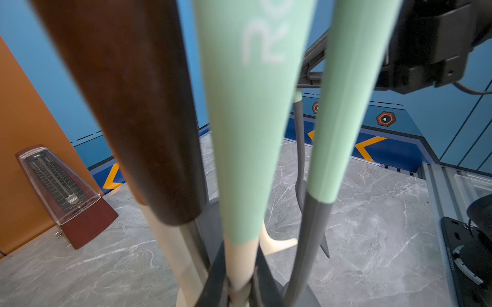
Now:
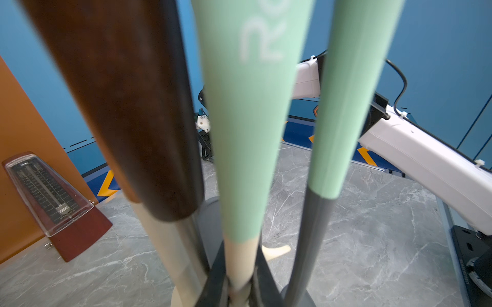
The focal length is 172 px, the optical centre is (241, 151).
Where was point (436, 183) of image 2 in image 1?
moved
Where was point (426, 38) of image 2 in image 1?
hidden
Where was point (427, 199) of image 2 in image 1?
[419, 192]
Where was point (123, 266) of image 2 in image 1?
[130, 253]
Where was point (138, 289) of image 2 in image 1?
[144, 274]
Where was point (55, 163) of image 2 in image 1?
[63, 156]
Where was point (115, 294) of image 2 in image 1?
[123, 278]
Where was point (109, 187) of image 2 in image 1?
[114, 180]
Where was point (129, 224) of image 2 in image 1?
[134, 215]
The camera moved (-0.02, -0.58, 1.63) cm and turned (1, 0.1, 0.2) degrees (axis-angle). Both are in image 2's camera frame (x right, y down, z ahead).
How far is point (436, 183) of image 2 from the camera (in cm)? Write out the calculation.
Match in image 1: it moved, so can't triangulate
Estimated depth ≈ 25.4 cm
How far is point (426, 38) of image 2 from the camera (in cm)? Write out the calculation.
Match in image 1: hidden, so can't triangulate
Estimated depth ≈ 41.8 cm
